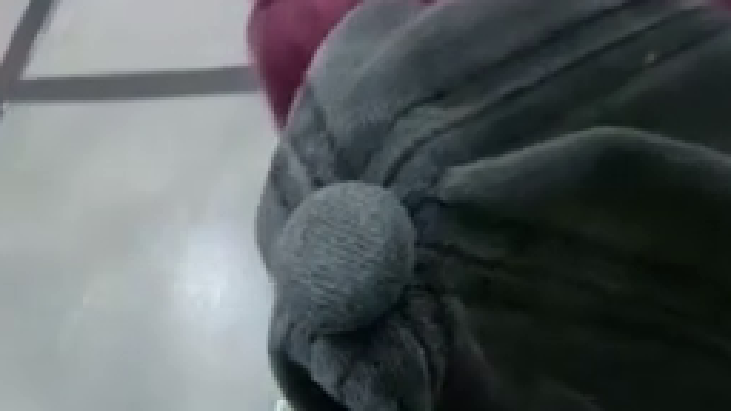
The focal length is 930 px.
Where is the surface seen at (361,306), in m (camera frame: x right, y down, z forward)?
(-0.001, 0.012, 0.107)

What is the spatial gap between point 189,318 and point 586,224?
147.7cm

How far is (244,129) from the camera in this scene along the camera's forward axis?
69.75 inches

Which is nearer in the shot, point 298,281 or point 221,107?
point 298,281

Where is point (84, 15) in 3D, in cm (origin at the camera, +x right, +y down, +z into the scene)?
(-65.0, -43.2, 216.7)

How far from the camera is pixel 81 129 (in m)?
1.923

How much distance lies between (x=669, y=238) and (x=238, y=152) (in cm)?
164.2

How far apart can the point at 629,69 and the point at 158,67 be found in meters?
1.912

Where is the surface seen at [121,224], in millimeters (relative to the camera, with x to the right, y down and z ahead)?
(-461, 36, 1730)

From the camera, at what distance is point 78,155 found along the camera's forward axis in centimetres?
187.5

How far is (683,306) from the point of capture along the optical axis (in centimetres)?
12.7

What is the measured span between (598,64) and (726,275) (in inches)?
1.36

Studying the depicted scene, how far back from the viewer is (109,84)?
1989 mm

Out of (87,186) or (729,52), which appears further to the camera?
(87,186)

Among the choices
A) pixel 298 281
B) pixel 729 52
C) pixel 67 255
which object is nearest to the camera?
pixel 298 281

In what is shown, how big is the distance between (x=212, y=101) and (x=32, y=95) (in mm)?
478

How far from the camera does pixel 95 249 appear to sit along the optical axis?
5.615 feet

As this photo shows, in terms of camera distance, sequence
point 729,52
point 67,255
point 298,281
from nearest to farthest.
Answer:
point 298,281 < point 729,52 < point 67,255

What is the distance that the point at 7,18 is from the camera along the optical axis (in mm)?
2262

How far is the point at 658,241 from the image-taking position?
0.127 meters

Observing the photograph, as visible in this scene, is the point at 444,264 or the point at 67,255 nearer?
the point at 444,264

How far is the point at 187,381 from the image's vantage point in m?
1.479

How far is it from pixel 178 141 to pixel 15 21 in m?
0.716
